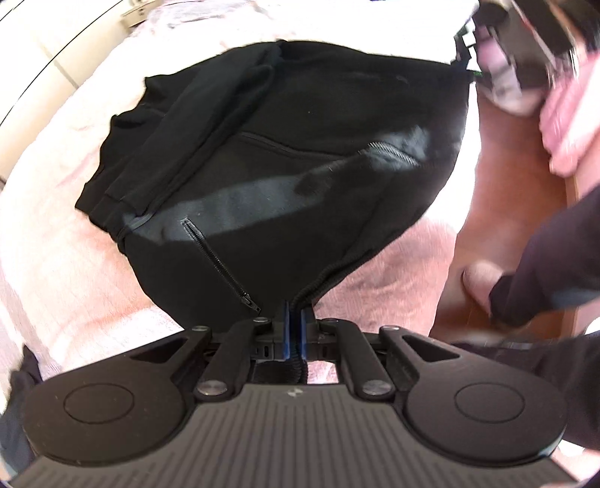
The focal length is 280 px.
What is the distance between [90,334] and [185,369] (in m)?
0.41

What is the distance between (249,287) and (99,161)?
512 mm

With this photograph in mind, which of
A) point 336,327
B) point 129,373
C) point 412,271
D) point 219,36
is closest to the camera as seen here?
point 129,373

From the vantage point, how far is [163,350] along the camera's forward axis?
82 millimetres

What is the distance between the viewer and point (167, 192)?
38.1 cm

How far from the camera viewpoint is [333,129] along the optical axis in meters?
0.34

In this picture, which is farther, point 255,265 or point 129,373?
point 255,265

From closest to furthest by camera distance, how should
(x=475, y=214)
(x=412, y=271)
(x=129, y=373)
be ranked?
(x=129, y=373) → (x=412, y=271) → (x=475, y=214)

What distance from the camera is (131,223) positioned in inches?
14.86

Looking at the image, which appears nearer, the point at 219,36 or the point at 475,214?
the point at 219,36

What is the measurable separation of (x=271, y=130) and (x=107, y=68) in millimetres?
1031

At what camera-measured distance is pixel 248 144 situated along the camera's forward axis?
0.38m

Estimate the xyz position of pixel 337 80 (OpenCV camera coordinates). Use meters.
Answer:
(0.060, -0.263, 0.377)

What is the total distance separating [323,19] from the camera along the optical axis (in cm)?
49.7

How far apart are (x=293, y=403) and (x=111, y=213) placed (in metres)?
0.48

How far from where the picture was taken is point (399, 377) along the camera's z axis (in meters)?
0.07

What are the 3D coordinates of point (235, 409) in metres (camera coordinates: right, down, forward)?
(-0.015, 0.037, 0.056)

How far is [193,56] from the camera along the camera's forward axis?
59.4 cm

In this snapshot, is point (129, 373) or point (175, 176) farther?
point (175, 176)

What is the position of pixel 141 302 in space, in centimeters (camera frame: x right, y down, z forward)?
(-21.9, 7.6, 33.7)

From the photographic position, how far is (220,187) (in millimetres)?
356

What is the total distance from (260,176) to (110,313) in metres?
0.30

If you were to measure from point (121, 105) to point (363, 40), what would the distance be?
2.140 ft
